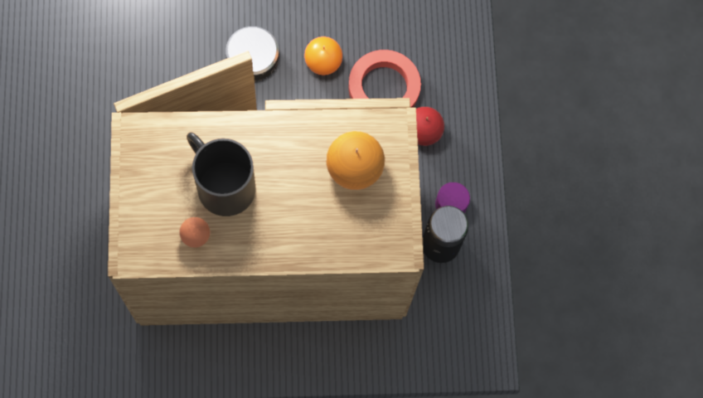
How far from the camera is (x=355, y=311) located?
1923mm

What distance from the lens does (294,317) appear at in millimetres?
1949

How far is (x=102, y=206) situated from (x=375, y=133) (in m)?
0.51

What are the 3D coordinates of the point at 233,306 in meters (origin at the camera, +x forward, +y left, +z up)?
(1.863, 0.171, -0.155)

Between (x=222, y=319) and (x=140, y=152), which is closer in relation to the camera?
(x=140, y=152)

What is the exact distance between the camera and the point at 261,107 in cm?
208.3

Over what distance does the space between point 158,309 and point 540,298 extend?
1257 millimetres

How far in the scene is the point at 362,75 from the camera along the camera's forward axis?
2083 mm

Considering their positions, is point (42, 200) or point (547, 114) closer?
point (42, 200)

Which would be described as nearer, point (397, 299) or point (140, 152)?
point (140, 152)

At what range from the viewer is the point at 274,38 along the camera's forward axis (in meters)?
2.08

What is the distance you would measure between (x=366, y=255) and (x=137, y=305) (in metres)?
0.36

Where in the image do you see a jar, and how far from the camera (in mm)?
(444, 234), 1904 mm

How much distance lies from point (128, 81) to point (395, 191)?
58.1 cm

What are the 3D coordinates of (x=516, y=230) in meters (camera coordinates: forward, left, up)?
(2.952, -0.377, -0.071)

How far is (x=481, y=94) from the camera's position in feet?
6.90

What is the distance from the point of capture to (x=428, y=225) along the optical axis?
6.319 ft

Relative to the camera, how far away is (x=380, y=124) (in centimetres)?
175.6
